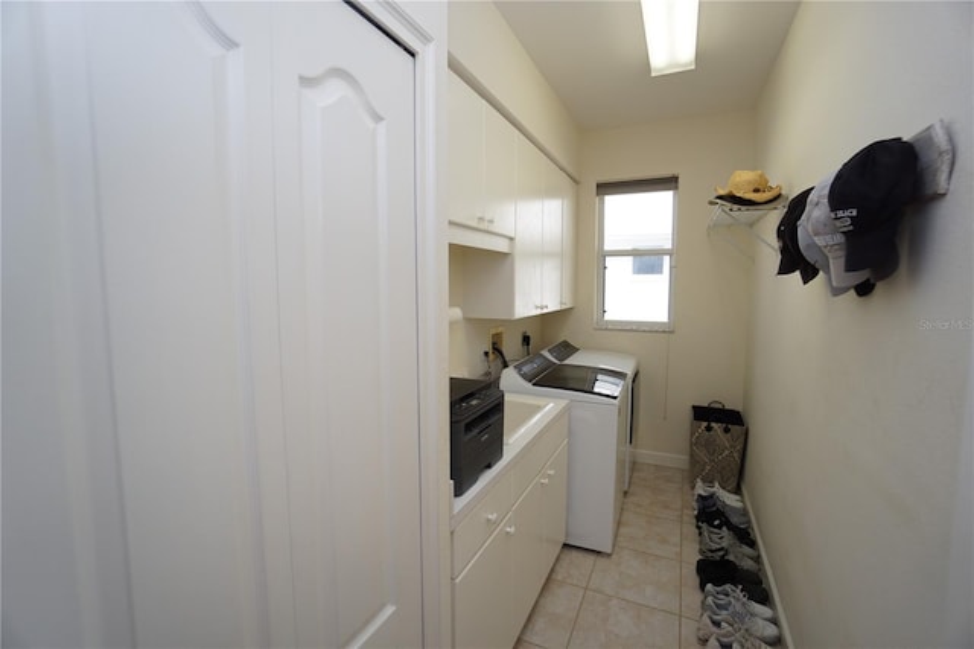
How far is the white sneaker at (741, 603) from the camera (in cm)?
187.9
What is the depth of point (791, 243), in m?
1.311
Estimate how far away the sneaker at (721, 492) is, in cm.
276.5
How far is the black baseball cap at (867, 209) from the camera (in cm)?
83.0
